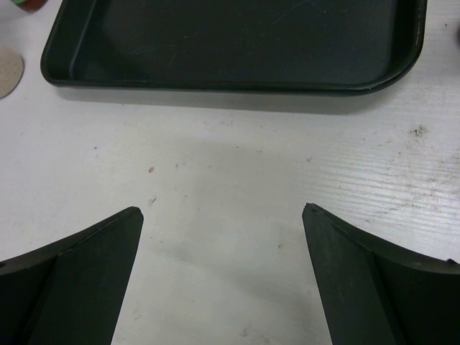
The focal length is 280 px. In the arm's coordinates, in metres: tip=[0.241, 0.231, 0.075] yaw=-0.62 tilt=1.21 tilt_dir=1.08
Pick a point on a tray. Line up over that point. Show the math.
Tray: at (348, 47)
Where the gripper would land: (252, 225)
Gap right in the picture ~ 0.081 m
Gap up in the picture ~ 0.126 m
Picture right, in the arm's axes = (cos(yaw), sin(yaw)) = (cos(-0.62), sin(-0.62)) = (0.814, -0.581)
Picture up, in the arm's axes = (-sin(yaw), cos(yaw)) = (0.581, 0.814)
Move = gap right * picture right + gap up * picture up = 0.081 * (0.814, -0.581) + 0.126 * (0.581, 0.814) = (0.139, 0.056) m
New position = tip + move = (0.241, 0.231) + (0.139, 0.056) = (0.380, 0.287) m
Distance to move = sqrt(0.139**2 + 0.056**2) = 0.150 m
Already lined up (within 0.02 m)? 0.150 >= 0.02, so no
